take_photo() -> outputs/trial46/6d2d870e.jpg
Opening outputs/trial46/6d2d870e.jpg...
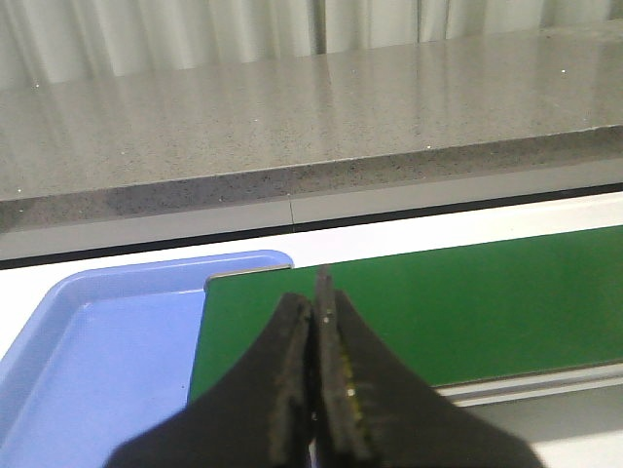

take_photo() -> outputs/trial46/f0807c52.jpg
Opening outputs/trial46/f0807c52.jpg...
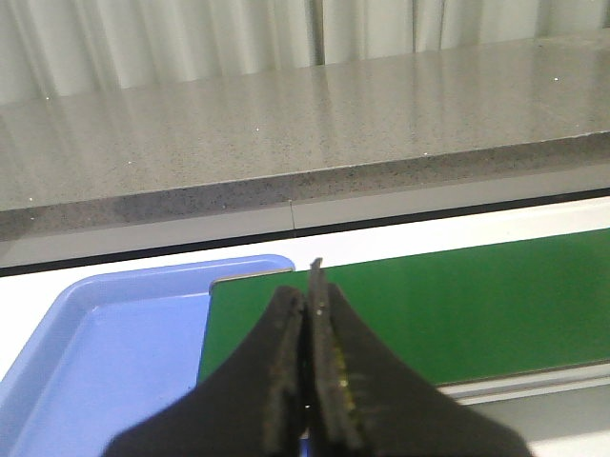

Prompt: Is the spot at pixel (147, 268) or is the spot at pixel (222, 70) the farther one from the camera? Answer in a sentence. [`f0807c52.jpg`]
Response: Measured from the camera, the farther of the spot at pixel (147, 268) and the spot at pixel (222, 70) is the spot at pixel (222, 70).

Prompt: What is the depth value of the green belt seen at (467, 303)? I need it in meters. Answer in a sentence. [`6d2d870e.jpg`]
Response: The distance from the camera to the green belt seen at (467, 303) comes out to 0.375 m.

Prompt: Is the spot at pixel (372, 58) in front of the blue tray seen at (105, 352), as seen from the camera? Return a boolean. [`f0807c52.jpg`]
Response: False

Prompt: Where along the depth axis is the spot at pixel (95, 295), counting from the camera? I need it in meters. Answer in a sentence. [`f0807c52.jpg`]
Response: The range from the camera to the spot at pixel (95, 295) is 0.531 m.

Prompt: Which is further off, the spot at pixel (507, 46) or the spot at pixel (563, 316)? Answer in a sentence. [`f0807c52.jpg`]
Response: Of the spot at pixel (507, 46) and the spot at pixel (563, 316), the more remote from the camera is the spot at pixel (507, 46).

